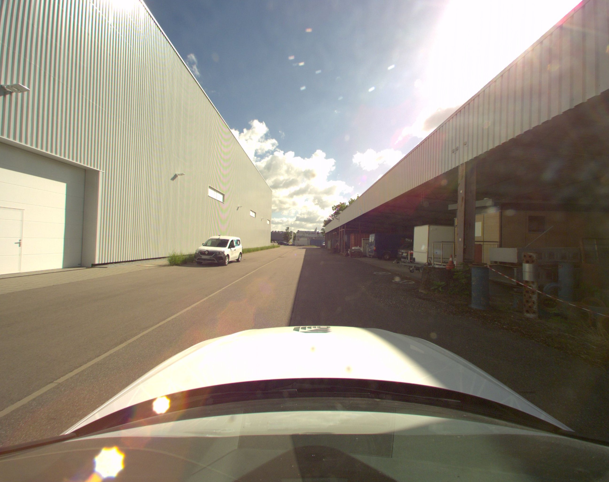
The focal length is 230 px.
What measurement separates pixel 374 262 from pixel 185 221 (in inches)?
588

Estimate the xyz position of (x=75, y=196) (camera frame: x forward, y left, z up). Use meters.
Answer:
(10.05, 10.29, 1.89)

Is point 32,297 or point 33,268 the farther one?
point 33,268

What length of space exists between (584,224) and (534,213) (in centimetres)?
174

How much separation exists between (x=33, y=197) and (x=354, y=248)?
76.6ft

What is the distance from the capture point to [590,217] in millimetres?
7866

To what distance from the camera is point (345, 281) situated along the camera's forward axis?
8986 mm

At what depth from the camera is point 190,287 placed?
298 inches

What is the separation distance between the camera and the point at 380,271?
12.0m

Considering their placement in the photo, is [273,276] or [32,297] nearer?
[32,297]

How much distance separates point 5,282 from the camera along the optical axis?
6846mm

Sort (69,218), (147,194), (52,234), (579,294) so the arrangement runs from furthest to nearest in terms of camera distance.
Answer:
(147,194) > (69,218) > (52,234) > (579,294)

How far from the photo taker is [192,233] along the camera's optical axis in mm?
19176

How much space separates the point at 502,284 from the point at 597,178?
35.0 feet

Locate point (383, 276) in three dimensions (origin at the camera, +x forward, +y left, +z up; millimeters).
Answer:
(10186, -3341, -1633)

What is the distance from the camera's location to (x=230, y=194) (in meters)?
27.9

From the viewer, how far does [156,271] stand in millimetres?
10447

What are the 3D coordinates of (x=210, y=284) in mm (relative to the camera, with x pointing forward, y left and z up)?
(8172, 3531, -1600)

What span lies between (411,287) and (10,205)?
1405 centimetres

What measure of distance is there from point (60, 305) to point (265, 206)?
46.9 metres

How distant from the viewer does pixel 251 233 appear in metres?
38.9

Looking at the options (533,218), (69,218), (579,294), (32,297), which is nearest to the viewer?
(579,294)

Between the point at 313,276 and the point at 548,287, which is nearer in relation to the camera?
the point at 548,287
